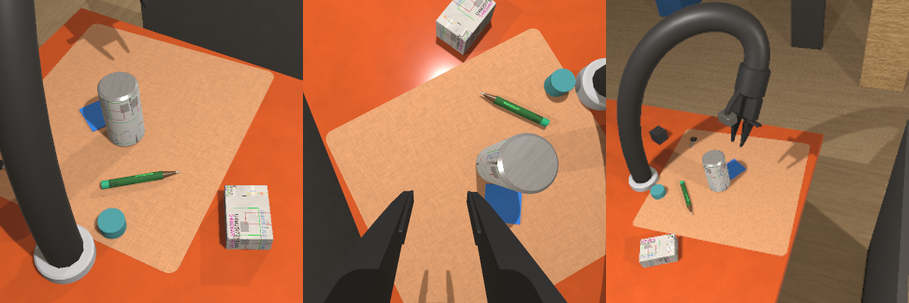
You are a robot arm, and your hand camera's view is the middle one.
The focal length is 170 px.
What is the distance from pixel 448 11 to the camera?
0.943 feet

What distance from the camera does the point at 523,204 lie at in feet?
1.00

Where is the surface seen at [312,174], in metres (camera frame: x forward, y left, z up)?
(0.551, 0.500, -0.081)

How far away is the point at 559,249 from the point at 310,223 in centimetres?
62.8

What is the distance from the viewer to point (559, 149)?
31.8cm

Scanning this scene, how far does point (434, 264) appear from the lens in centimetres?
28.2

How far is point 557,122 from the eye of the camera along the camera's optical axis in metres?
0.32

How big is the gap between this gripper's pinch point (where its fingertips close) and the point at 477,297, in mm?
304

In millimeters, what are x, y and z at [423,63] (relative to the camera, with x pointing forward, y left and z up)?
(312, 60, 166)

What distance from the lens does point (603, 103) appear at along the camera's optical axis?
0.31 metres

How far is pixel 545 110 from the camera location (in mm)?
322

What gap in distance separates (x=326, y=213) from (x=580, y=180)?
712 mm

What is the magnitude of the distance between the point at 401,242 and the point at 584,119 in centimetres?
38.1

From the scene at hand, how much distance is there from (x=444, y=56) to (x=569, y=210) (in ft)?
1.18

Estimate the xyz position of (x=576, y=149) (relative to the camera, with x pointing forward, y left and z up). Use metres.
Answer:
(0.320, -0.216, 0.003)

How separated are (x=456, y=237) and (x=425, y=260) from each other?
0.06 metres

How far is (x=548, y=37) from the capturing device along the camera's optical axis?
33.6 cm

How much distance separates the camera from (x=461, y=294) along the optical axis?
281 millimetres

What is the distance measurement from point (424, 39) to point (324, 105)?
0.23 meters
